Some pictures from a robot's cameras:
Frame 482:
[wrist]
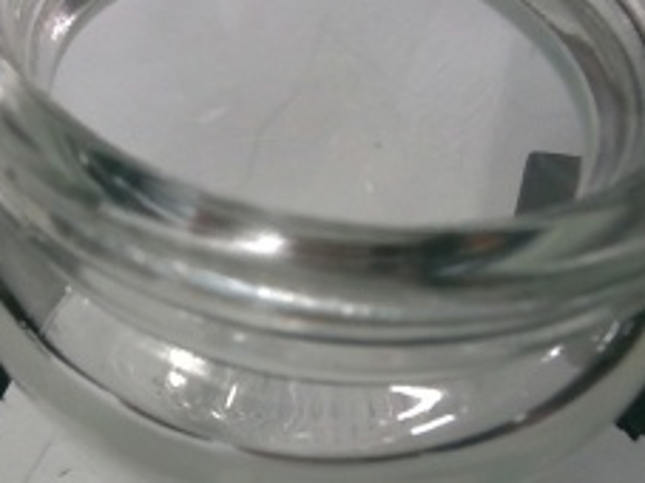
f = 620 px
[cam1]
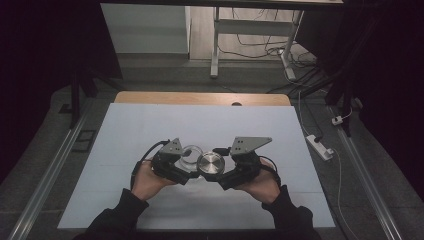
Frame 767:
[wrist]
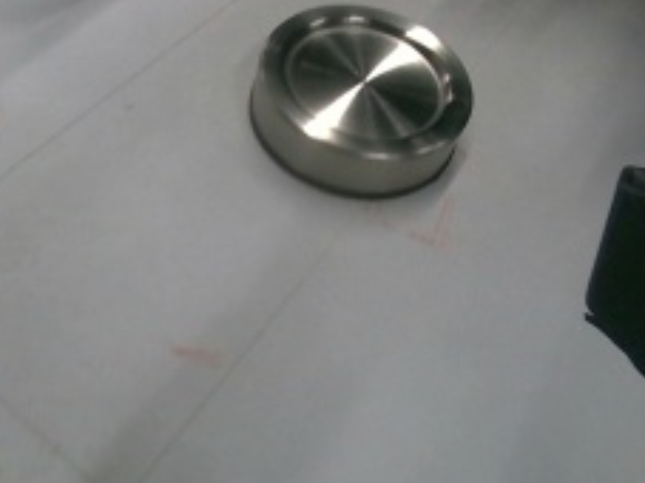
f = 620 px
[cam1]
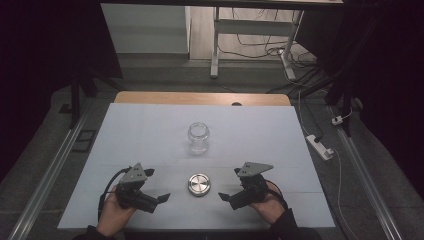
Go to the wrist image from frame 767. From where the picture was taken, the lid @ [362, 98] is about 20 centimetres away.
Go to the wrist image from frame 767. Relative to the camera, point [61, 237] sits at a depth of 17 centimetres.
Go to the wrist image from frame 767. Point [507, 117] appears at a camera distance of 24 centimetres.
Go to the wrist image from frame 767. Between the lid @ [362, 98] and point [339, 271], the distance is 6 centimetres.
